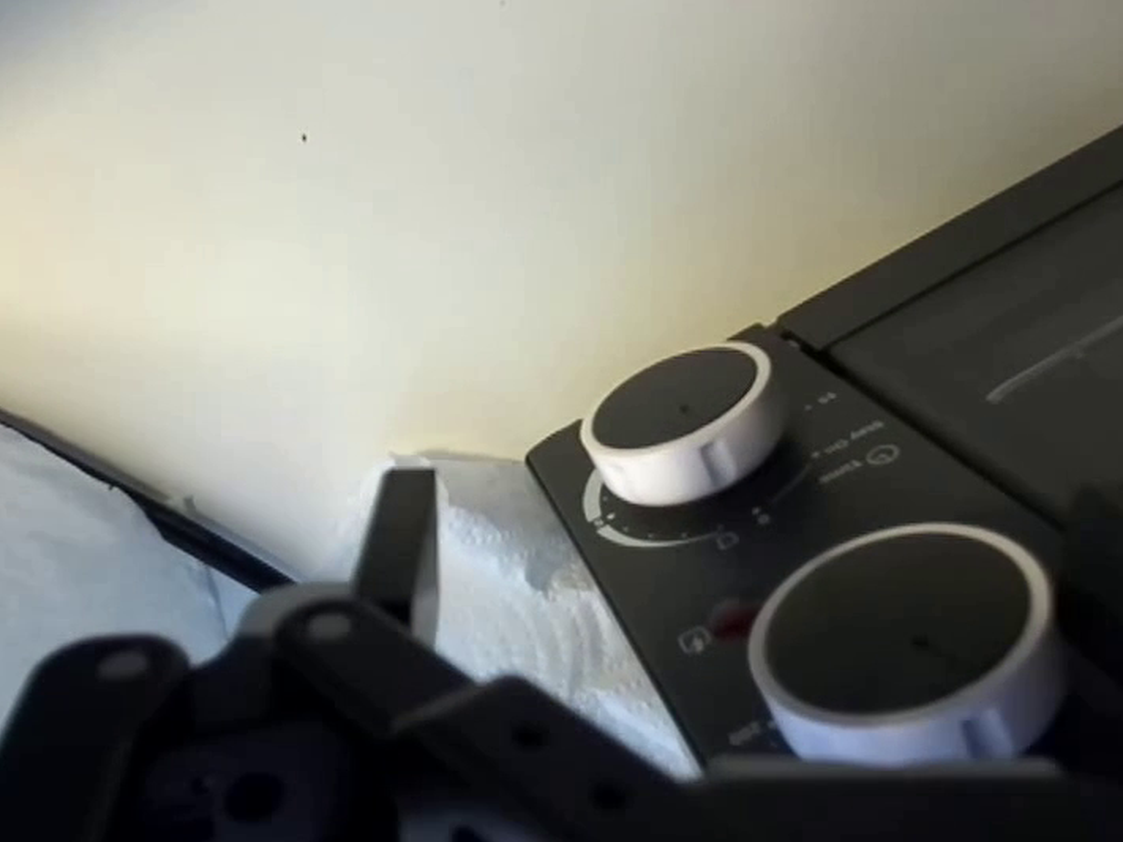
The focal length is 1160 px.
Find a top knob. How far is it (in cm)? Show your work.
Position in the image: (683, 432)
Edges: (598, 471), (772, 384)
Apparent span = sqrt((772 - 598)^2 + (471 - 384)^2) = 195 px
Real span: about 3.8 cm
Distance = focal length * real span / apparent span = 1160 * 3.8 / 195 = 22.6 cm
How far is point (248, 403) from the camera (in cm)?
29.1
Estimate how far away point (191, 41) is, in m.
0.27
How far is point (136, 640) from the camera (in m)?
0.11
